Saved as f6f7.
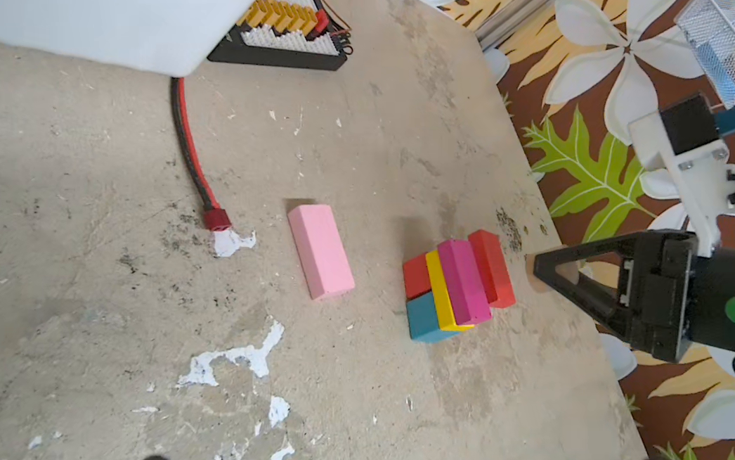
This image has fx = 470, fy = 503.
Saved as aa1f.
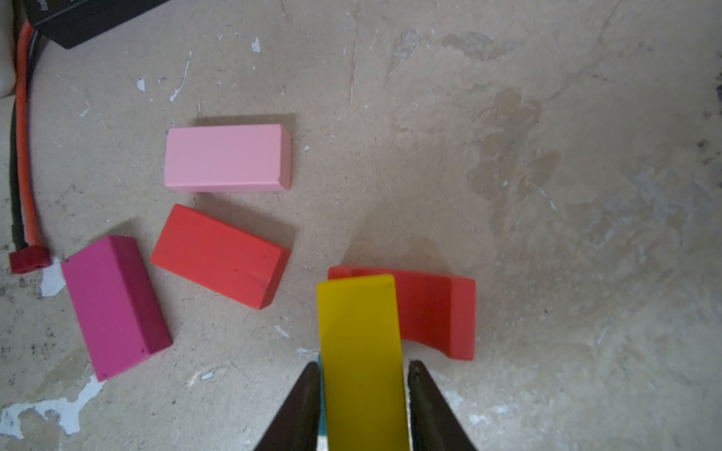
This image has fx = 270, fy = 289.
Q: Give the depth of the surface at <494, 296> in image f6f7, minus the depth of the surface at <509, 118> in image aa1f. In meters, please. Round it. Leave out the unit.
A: 0.24
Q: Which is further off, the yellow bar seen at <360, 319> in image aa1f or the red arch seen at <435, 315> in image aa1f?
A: red arch
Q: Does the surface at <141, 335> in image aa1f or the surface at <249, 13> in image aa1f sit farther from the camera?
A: surface at <249, 13> in image aa1f
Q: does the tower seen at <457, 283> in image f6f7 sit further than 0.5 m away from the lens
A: Nope
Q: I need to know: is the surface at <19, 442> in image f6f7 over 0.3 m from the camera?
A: Nope
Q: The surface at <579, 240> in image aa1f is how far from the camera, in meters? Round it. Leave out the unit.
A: 0.13
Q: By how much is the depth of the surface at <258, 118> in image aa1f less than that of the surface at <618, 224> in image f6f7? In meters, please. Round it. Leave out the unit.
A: 0.55
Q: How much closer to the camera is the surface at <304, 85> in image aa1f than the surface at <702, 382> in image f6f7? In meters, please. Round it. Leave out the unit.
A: 0.47
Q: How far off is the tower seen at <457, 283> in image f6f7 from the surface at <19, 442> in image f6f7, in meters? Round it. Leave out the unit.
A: 0.26
